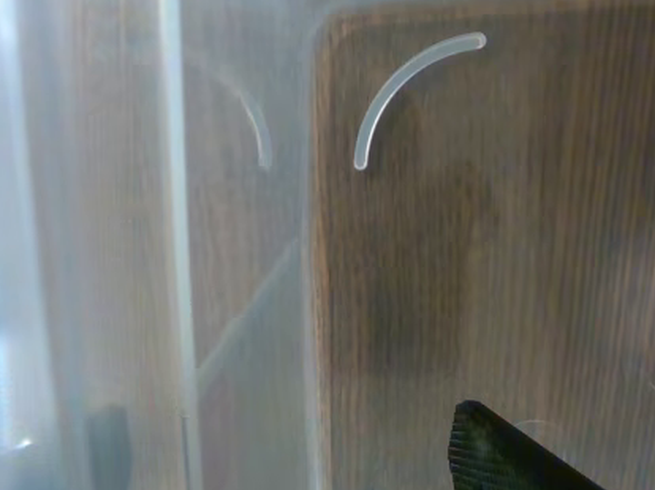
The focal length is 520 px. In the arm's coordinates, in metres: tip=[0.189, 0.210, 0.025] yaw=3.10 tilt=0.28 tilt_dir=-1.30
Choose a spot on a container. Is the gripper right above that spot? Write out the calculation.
Container: at (325, 226)
Going straight down, the gripper lands at: (303, 352)
Error right in the picture ~ 0.005 m
Error up in the picture ~ 0.033 m
Picture right, in the arm's axes = (cos(yaw), sin(yaw)) = (cos(3.10), sin(3.10)) = (-0.999, 0.042)
Picture up, in the arm's axes = (-sin(yaw), cos(yaw)) = (-0.042, -0.999)
Move = error right * picture right + error up * picture up = 0.005 * (-0.999, 0.042) + 0.033 * (-0.042, -0.999) = (-0.006, -0.033) m
New position = tip + move = (0.189, 0.210) + (-0.006, -0.033) = (0.183, 0.177) m
Length of the move = sqrt((-0.006)**2 + (-0.033)**2) = 0.034 m
Lined up (within 0.02 m)? 0.034 >= 0.02, so no
